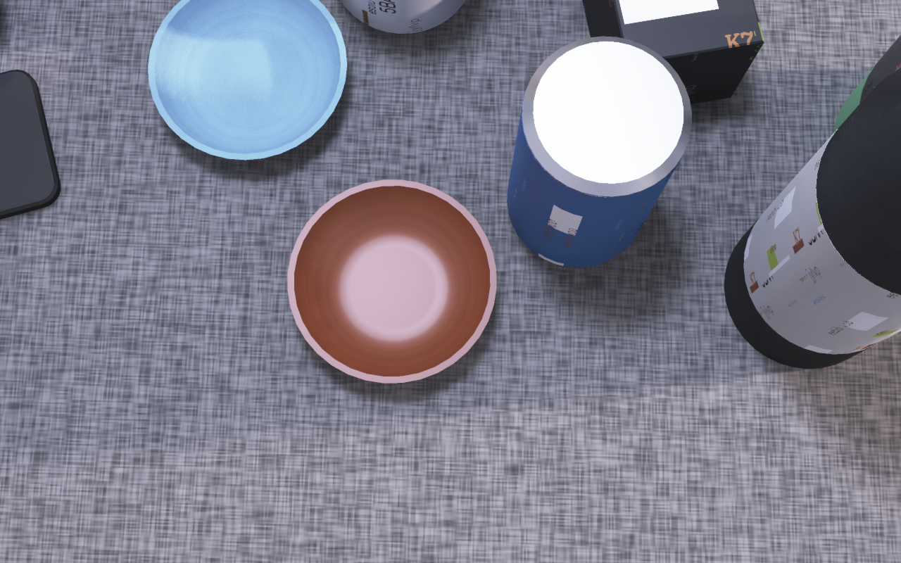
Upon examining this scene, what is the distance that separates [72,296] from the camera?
0.59 metres

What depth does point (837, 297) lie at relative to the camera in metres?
0.47

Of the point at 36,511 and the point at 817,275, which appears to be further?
the point at 36,511

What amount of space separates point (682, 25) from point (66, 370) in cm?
32.0

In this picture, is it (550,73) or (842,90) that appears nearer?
(550,73)

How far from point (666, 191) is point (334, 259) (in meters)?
0.16

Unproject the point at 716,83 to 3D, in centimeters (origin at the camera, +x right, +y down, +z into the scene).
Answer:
(12.5, -9.3, 59.5)

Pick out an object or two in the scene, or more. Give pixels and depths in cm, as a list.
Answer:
- can (595,149): 48.4 cm

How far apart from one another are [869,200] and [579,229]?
0.481 feet

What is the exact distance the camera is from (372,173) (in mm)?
609

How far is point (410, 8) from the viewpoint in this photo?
59.3 cm

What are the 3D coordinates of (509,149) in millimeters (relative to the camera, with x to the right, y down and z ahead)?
(28, -64, 612)

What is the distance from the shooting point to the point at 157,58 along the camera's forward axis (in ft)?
1.97

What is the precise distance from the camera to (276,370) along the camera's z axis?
0.59m

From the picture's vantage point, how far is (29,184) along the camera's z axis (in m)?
0.60

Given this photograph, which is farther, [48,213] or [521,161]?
[48,213]

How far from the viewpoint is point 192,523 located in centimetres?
57.1

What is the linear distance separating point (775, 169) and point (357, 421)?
234 mm
